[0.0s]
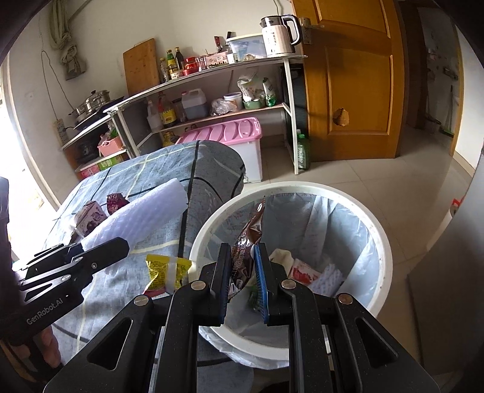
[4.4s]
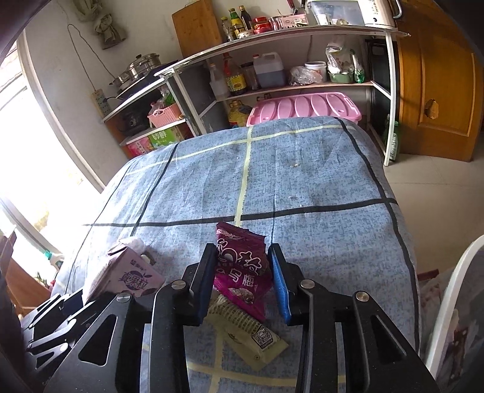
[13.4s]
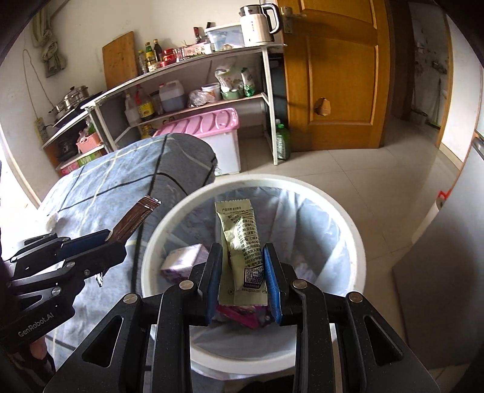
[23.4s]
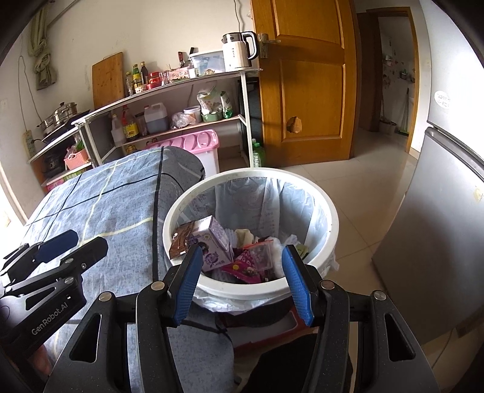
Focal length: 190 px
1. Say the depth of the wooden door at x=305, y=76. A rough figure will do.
38 in.
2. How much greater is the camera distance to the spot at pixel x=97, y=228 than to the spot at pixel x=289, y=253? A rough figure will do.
6 in.
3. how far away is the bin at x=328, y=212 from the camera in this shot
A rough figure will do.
9 in.
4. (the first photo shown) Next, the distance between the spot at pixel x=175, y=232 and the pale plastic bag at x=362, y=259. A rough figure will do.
10 in.
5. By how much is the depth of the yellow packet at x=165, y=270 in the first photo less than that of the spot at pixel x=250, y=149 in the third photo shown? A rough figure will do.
44 in.
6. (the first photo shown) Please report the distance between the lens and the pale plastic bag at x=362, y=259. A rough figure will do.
8 in.
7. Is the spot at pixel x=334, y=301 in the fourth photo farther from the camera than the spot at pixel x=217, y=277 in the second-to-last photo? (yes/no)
No.
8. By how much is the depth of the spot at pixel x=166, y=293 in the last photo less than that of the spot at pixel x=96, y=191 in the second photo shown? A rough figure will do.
40 in.
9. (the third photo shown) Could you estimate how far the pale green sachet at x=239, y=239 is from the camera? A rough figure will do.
5 in.
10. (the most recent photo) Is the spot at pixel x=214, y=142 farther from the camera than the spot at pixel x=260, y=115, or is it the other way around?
The spot at pixel x=260, y=115.
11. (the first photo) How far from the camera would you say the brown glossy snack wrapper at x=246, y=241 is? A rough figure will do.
5 in.
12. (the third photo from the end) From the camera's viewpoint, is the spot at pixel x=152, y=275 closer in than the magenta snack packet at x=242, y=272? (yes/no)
No.
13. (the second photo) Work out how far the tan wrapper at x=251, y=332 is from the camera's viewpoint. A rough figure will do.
4 in.
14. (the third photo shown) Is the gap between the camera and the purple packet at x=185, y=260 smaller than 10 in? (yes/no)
Yes.
